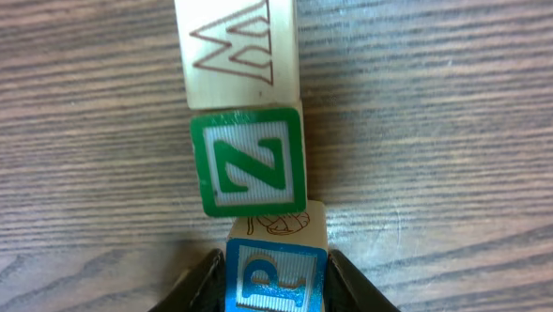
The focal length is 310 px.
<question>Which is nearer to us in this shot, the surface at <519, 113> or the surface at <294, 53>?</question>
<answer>the surface at <294, 53></answer>
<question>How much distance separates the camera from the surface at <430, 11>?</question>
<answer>roughly 0.097 metres</answer>
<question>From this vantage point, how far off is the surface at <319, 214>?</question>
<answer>roughly 0.104 metres</answer>
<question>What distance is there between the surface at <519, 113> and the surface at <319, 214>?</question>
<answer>roughly 0.076 metres</answer>
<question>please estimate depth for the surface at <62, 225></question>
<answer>roughly 0.130 metres</answer>
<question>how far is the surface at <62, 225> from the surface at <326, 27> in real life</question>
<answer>roughly 0.134 metres</answer>
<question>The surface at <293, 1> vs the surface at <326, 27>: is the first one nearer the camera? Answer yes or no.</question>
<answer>yes</answer>
